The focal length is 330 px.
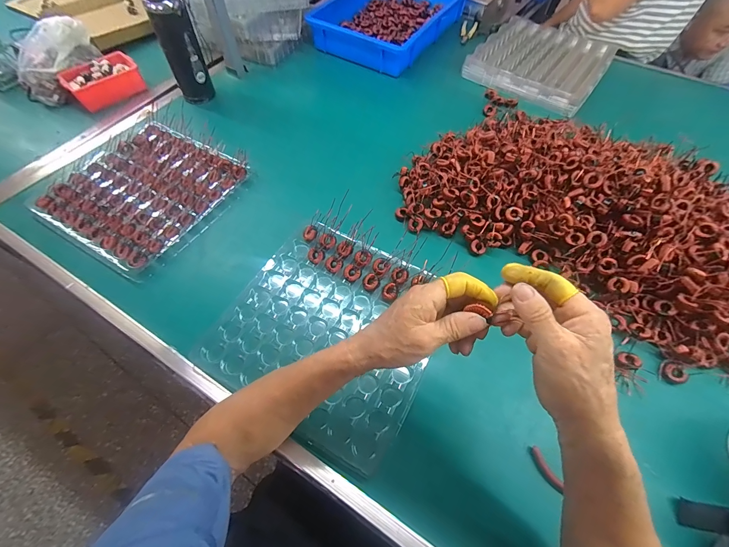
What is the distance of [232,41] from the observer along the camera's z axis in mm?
766

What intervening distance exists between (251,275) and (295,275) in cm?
6.7

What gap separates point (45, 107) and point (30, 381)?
0.895 m

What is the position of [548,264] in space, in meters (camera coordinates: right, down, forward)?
(0.300, -0.015, 0.530)

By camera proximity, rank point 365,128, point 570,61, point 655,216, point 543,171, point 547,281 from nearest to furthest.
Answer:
1. point 547,281
2. point 655,216
3. point 543,171
4. point 365,128
5. point 570,61

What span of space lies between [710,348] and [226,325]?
662mm

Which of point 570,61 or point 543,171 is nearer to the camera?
point 543,171

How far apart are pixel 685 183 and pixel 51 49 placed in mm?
1268

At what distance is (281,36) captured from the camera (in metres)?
0.839

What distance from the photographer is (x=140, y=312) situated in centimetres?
49.6

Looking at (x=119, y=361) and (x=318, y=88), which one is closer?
(x=318, y=88)

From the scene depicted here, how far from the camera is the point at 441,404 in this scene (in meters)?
0.450

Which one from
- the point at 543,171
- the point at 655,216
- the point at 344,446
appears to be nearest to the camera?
the point at 344,446

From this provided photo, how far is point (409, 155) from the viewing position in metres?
0.642

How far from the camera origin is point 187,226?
0.551 m

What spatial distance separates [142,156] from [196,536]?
25.41 inches

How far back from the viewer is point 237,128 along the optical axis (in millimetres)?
669

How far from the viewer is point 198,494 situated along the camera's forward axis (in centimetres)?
27.4

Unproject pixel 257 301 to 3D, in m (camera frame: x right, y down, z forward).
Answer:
(-0.159, 0.041, 0.484)

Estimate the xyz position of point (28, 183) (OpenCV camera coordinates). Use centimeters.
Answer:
(-61.7, -16.6, 59.9)

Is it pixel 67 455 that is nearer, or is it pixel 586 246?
pixel 586 246

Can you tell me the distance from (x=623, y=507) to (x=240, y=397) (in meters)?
0.346

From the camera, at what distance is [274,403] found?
32.4 centimetres
